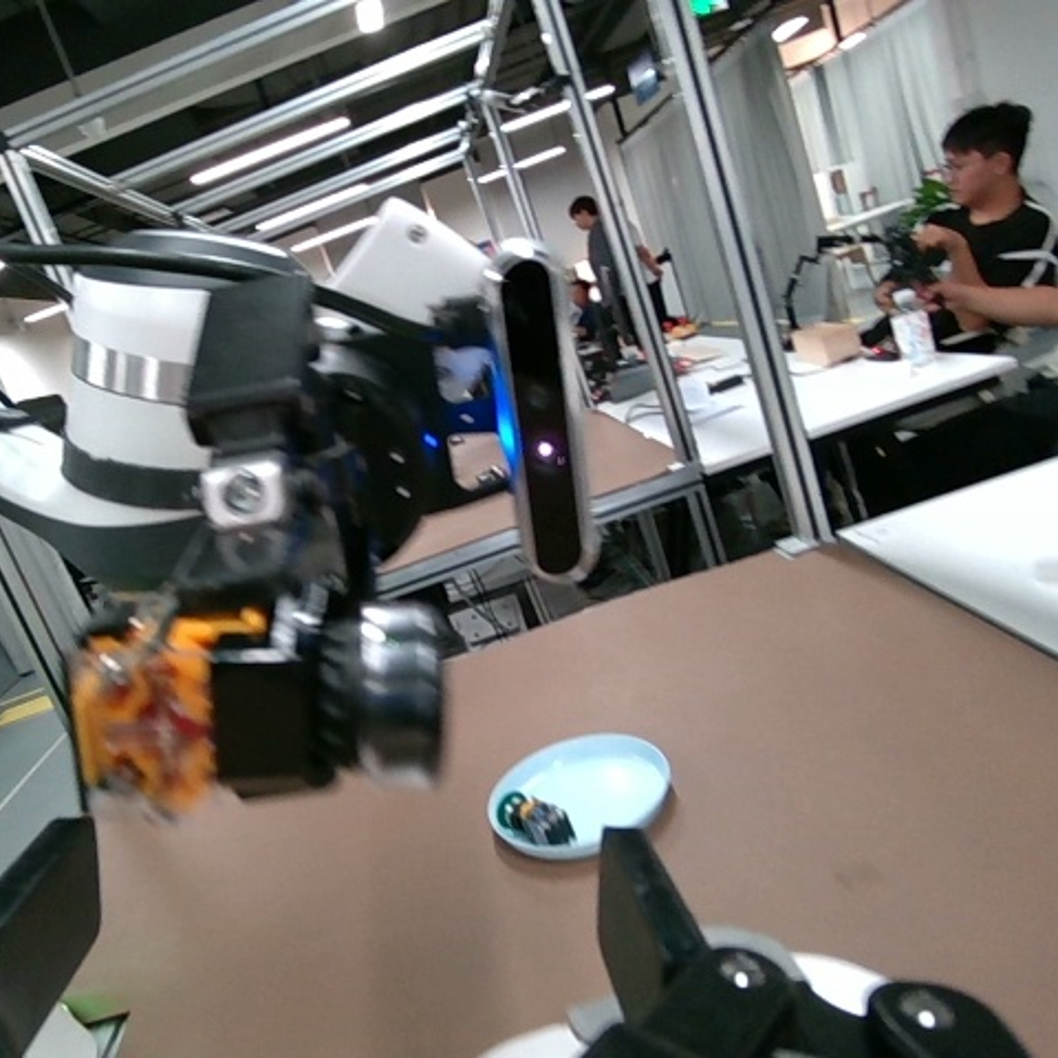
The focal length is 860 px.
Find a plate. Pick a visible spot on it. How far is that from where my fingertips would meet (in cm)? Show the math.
Where the fingertips would meet: pixel (356, 843), depth ≈ 16.4 cm
Plate: pixel (607, 781), depth ≈ 86.6 cm
Forward = object depth - fingertip depth = 86.6 - 16.4 = 70.2 cm
Right of the fingertips ≈ 20.8 cm
Down from the fingertips ≈ 19.3 cm
Total distance = sqrt(forward^2 + right^2 + down^2) = sqrt(70.2^2 + 20.8^2 + 19.3^2) = 75.7 cm
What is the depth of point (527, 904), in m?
0.750
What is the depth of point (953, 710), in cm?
79.4
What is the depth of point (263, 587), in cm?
18.7
